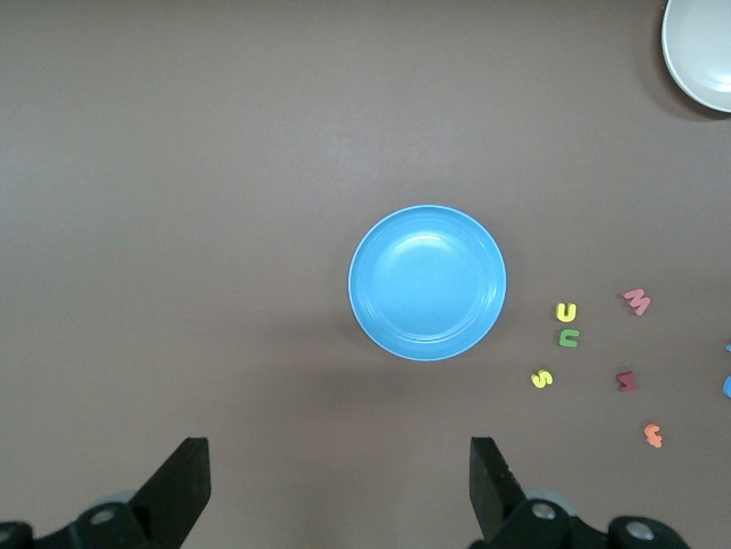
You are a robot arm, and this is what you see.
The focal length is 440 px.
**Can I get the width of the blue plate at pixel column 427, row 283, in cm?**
19.6

